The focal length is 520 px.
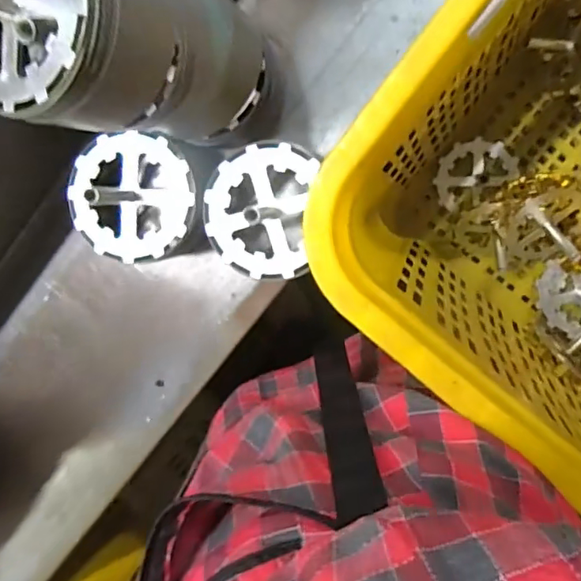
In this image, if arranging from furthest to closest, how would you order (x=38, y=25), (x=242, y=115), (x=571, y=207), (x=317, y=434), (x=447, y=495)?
(x=571, y=207) → (x=242, y=115) → (x=317, y=434) → (x=447, y=495) → (x=38, y=25)

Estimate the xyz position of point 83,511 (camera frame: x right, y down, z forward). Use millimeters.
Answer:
(-237, 251, 678)

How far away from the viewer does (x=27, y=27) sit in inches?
12.32

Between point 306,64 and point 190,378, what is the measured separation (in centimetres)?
37.0

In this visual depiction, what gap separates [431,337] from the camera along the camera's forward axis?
0.421 metres

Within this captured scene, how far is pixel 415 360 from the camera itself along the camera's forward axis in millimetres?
407

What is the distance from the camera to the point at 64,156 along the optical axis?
0.571 metres

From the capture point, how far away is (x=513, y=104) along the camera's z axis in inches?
28.06

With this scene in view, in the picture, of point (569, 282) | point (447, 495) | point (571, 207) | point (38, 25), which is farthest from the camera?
point (569, 282)

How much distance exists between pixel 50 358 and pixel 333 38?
19.20 inches

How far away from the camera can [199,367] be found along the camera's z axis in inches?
24.29

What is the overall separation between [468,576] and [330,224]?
25.8 centimetres

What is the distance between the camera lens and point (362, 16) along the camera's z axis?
0.496 meters

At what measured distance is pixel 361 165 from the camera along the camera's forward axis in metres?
0.399

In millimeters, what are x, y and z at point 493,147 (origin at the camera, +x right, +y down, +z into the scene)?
(295, -209, 706)

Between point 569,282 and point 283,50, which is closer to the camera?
point 283,50

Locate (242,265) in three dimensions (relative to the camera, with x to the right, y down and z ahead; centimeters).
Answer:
(-4.3, -2.7, 50.0)

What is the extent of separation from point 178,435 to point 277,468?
0.323 meters

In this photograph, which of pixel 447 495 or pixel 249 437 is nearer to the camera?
pixel 447 495

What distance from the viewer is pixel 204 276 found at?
586 millimetres

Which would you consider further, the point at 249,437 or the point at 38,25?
the point at 249,437

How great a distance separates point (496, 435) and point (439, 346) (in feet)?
0.251

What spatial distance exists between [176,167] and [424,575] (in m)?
0.397
